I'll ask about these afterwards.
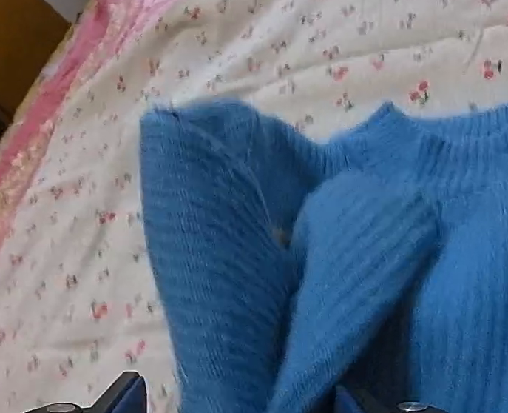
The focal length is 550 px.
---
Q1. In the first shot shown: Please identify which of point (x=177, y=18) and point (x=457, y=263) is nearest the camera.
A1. Point (x=457, y=263).

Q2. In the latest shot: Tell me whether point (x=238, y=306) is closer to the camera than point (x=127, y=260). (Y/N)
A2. Y.

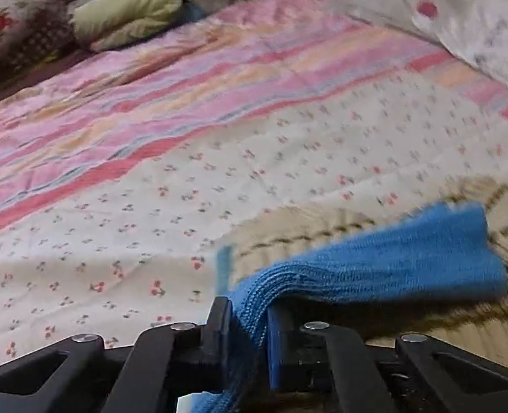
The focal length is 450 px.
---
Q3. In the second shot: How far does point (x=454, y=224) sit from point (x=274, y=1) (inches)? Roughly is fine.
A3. 41 in.

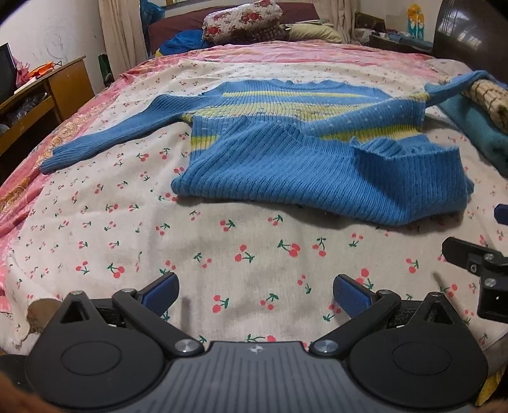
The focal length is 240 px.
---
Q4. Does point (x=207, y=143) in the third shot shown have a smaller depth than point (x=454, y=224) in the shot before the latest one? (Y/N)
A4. N.

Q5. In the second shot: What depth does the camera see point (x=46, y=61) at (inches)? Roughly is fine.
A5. 60 in.

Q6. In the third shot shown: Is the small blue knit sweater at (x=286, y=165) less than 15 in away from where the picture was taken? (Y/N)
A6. Y.

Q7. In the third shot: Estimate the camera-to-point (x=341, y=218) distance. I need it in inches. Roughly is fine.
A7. 8 in.

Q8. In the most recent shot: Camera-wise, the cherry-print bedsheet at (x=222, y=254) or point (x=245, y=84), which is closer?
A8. The cherry-print bedsheet at (x=222, y=254).

